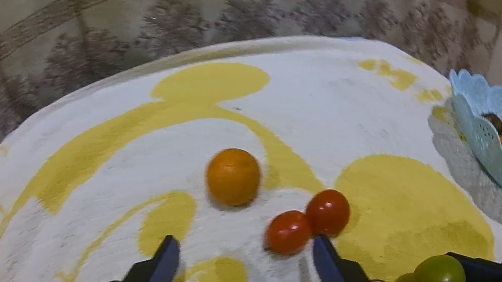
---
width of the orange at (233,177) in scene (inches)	1.5
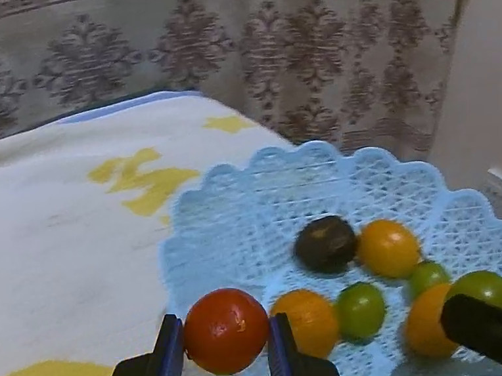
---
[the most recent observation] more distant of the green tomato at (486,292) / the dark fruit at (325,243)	dark fruit
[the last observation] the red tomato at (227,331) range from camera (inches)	4.6
